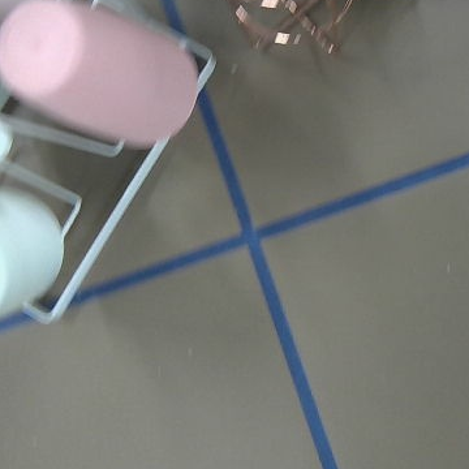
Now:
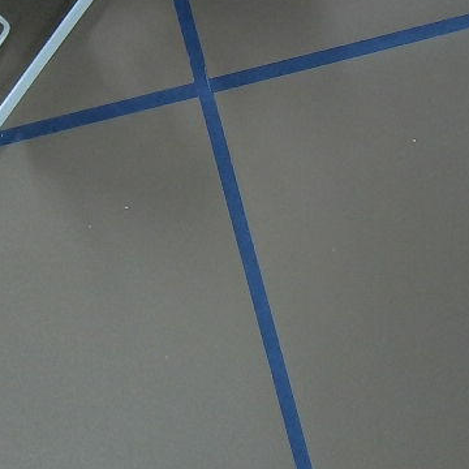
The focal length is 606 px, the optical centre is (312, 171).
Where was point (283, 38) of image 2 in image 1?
[317, 186]
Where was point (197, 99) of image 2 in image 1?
[246, 247]
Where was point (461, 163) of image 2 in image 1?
out of view
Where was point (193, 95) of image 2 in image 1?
[242, 243]
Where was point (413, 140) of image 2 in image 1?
[447, 269]
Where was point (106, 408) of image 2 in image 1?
out of view
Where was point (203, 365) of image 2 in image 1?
out of view
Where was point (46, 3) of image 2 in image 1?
[111, 176]
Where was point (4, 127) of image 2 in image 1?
[81, 288]
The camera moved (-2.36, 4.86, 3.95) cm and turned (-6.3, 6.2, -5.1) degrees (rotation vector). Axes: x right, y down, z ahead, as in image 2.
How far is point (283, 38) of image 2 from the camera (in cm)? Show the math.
Same point in image 1: (317, 186)
Lens distortion: small
Corrected for the turn = (317, 186) rotated by (6.3, -6.2, 5.1) degrees = (253, 117)
Parallax in y = 117 − 38 = 79 px
Pixels from centre = 117 − 171 = -54 px
Depth = (focal length × move down − pixels from centre × move ahead) ÷ parallax = (606 × 4.86 − (-54) × 3.95) ÷ 79 = (2945.16 − (-213.3)) ÷ 79 = 3158.46 ÷ 79 = 40.0 cm
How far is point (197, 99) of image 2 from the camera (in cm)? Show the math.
Same point in image 1: (246, 247)
Lens distortion: small
Corrected for the turn = (246, 247) rotated by (6.3, -6.2, 5.1) degrees = (176, 172)
Parallax in y = 172 − 99 = 73 px
Pixels from centre = 172 − 171 = 1 px
Depth = (focal length × move down − pixels from centre × move ahead) ÷ parallax = (606 × 4.86 − 1 × 3.95) ÷ 73 = (2945.16 − 3.95) ÷ 73 = 2941.21 ÷ 73 = 40.3 cm
